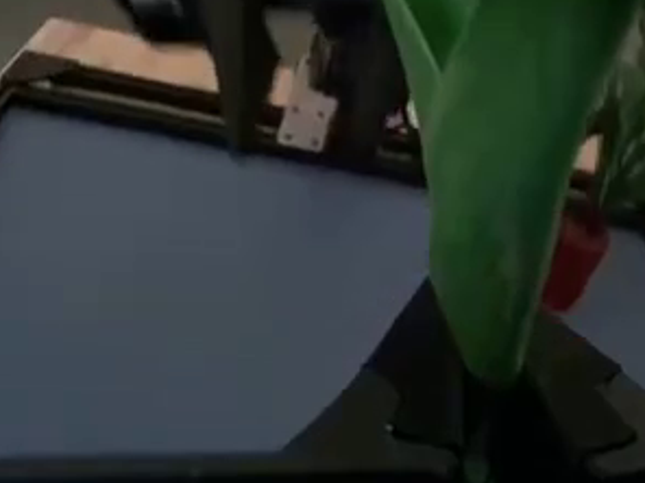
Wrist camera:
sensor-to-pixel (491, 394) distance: 8.4 centimetres
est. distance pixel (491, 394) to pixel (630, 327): 68.0 centimetres
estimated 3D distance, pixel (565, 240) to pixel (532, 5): 61.3 centimetres
